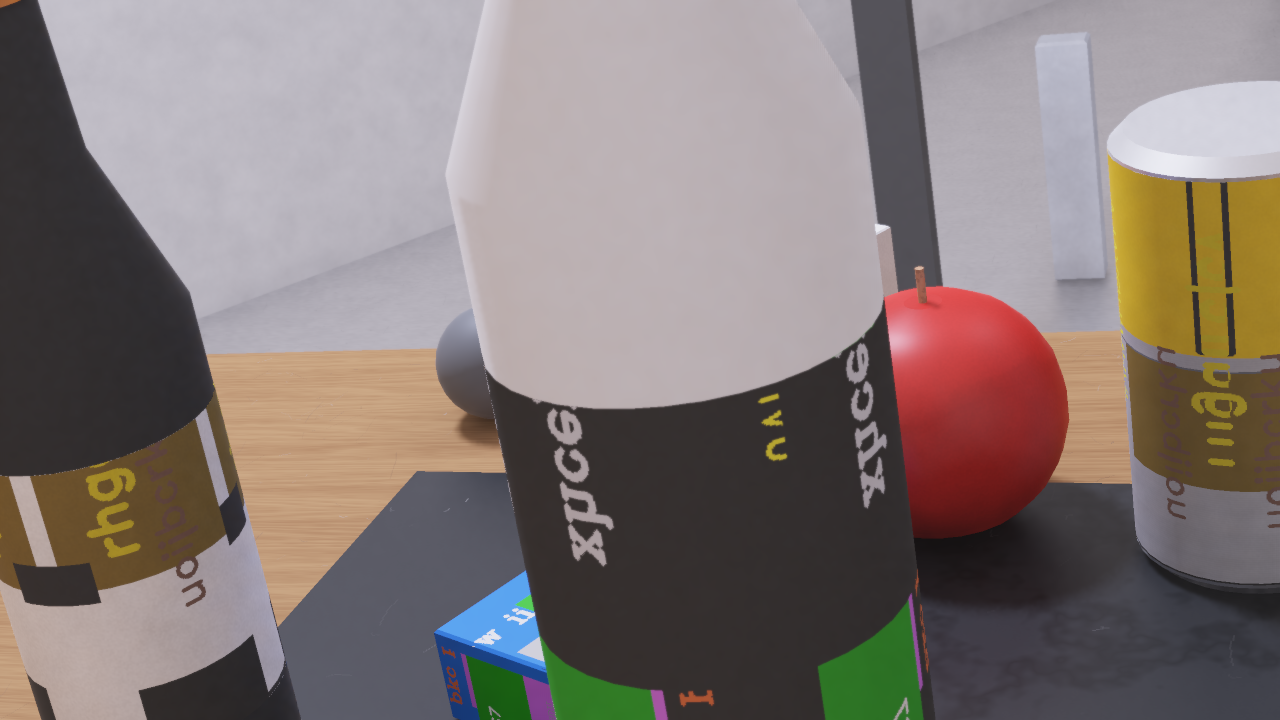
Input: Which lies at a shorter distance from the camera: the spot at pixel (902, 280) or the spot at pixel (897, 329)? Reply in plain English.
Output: Of the spot at pixel (902, 280) and the spot at pixel (897, 329), the lower depth value goes to the spot at pixel (897, 329).
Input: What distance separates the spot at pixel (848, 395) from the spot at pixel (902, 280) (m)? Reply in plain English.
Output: The segment joining the spot at pixel (848, 395) and the spot at pixel (902, 280) has a length of 2.062 metres.
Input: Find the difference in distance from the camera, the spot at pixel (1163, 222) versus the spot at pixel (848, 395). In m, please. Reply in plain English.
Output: Along the depth axis, the spot at pixel (1163, 222) lies beyond the spot at pixel (848, 395) by 0.147 metres.
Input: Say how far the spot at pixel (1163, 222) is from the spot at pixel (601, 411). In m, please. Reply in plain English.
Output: The segment joining the spot at pixel (1163, 222) and the spot at pixel (601, 411) has a length of 0.212 metres.
